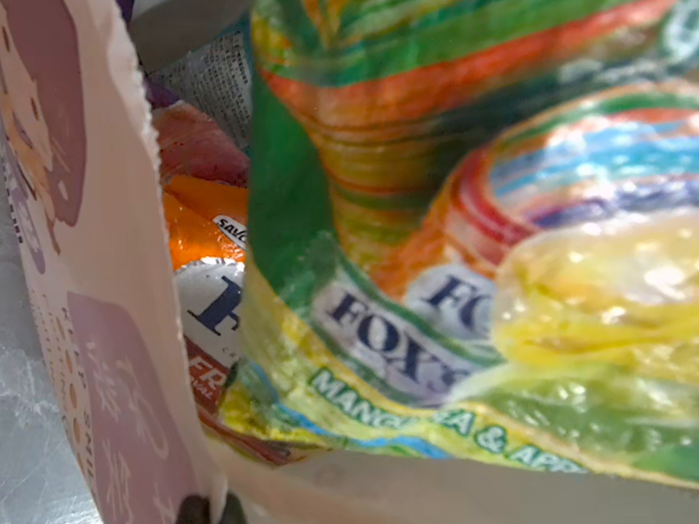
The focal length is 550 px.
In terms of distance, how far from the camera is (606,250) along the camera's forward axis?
7.5cm

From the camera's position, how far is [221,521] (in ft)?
0.278

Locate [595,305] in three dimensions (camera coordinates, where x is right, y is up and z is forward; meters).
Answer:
(0.029, -0.004, 0.080)

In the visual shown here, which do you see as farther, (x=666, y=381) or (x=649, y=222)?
(x=666, y=381)

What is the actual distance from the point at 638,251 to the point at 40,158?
0.326ft

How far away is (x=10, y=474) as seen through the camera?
289 mm

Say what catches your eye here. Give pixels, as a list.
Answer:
- orange packet [203,216]

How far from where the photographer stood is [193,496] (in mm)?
89

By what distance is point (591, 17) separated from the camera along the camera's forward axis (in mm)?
62

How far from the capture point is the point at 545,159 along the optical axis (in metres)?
0.066

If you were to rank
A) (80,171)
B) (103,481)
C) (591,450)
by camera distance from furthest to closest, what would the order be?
(103,481), (591,450), (80,171)

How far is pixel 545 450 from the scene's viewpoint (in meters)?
0.109

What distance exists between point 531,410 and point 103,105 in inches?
3.26

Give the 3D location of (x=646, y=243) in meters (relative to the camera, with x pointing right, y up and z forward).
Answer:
(0.033, 0.003, 0.075)

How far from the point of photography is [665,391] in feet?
0.316

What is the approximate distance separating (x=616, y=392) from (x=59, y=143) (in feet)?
0.319

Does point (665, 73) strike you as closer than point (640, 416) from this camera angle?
Yes

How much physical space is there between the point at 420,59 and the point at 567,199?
2.2cm
